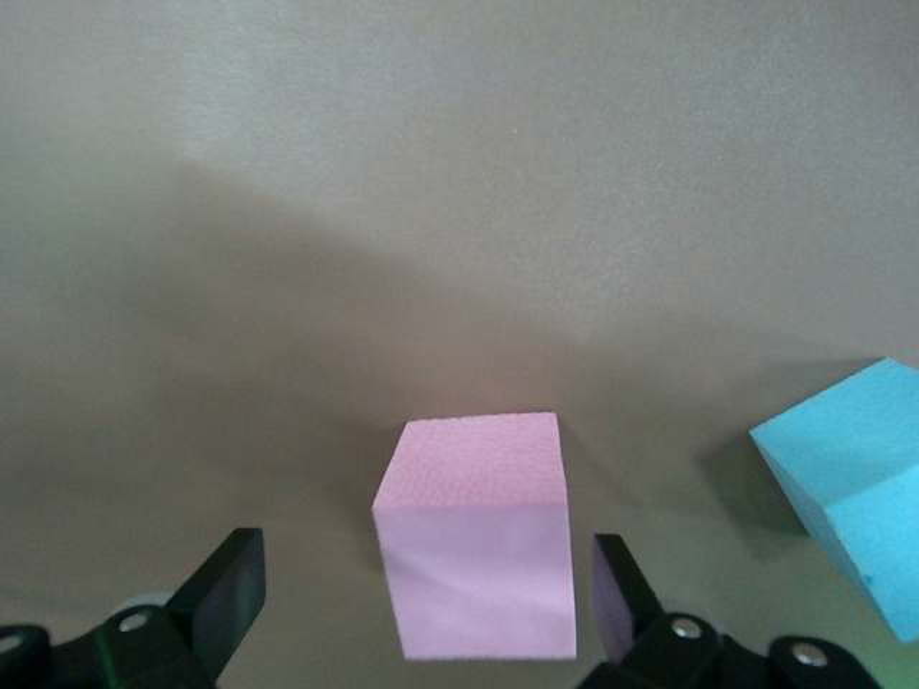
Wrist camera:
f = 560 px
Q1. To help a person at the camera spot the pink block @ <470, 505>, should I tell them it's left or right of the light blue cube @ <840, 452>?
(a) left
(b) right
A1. a

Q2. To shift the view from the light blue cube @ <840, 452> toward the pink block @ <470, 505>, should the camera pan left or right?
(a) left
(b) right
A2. a

